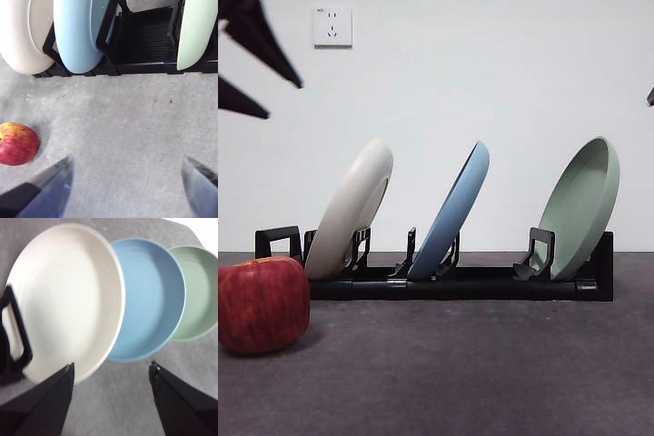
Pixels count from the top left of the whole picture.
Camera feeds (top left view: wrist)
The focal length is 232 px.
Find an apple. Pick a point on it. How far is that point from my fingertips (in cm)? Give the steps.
Where the fingertips would meet: at (128, 160), depth ≈ 13.4 cm
Apple: at (12, 143), depth ≈ 37.3 cm
Forward = object depth − fingertip depth = 37.3 − 13.4 = 23.9 cm
Right of the fingertips ≈ -18.5 cm
Down from the fingertips ≈ 1.8 cm
Distance = √(forward² + right² + down²) = √(23.9² + (-18.5)² + 1.8²) = 30.3 cm
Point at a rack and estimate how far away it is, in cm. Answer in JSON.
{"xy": [148, 44], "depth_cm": 38.4}
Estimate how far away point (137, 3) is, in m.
0.441
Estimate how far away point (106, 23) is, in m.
0.344
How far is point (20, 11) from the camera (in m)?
0.323
